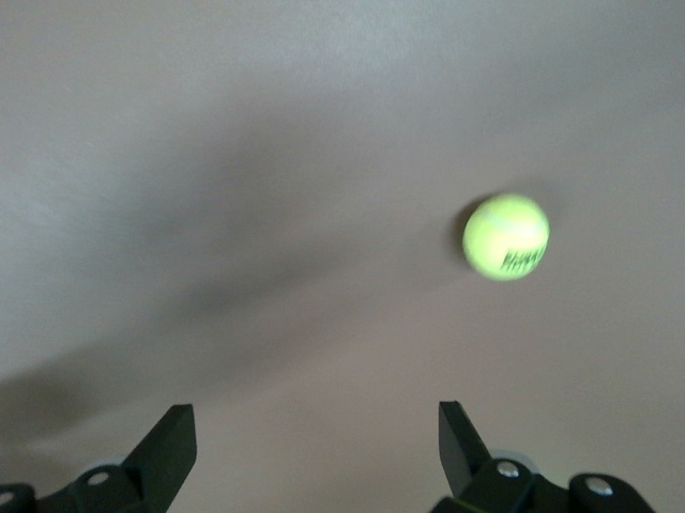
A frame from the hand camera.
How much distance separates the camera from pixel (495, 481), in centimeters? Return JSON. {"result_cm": 10}
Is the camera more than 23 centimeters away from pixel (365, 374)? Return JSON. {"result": true}
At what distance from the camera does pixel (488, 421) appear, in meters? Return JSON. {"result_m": 0.48}
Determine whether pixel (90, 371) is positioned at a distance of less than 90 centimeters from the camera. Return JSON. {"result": true}
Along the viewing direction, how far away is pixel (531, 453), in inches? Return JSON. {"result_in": 20}
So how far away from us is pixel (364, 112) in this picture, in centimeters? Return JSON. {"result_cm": 33}
